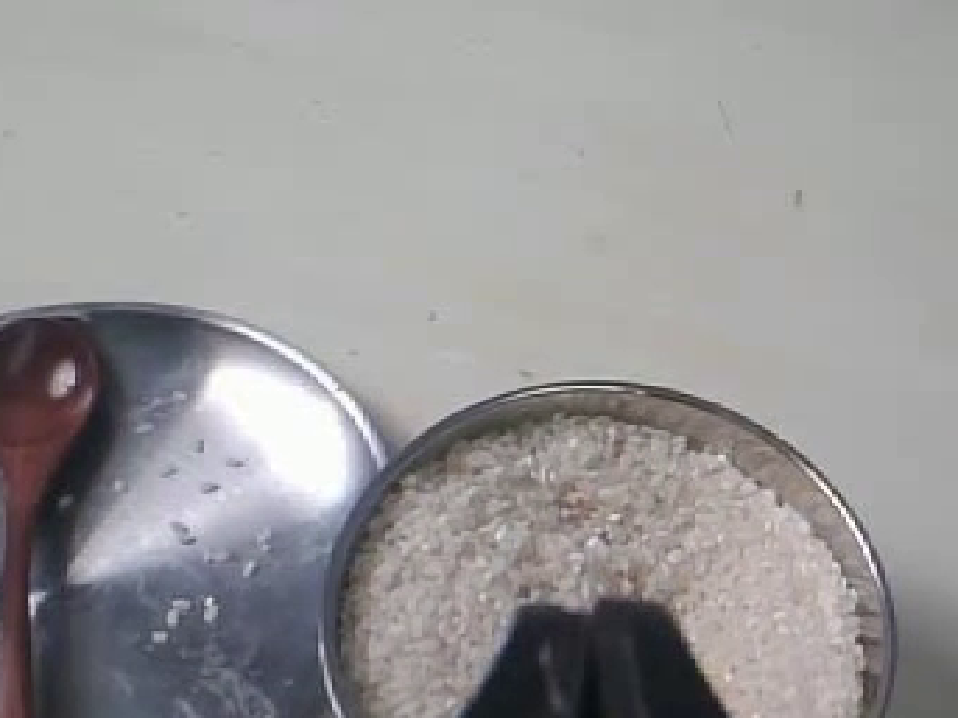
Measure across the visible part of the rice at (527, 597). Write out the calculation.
Physical size ≈ 12.6 cm
Edges: (349, 585), (856, 621)
Size in the image = √((856 - 349)² + (621 - 585)²) = 508 px
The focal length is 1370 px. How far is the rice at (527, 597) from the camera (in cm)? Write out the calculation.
Depth = focal length · physical size / size in the image = 1370 · 12.6 / 508 = 34.0 cm
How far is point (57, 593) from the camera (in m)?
0.40
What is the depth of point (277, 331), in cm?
47.6
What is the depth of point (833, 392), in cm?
47.2
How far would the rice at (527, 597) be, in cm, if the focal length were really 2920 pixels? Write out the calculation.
Depth = focal length · physical size / size in the image = 2920 · 12.6 / 508 = 72.4 cm
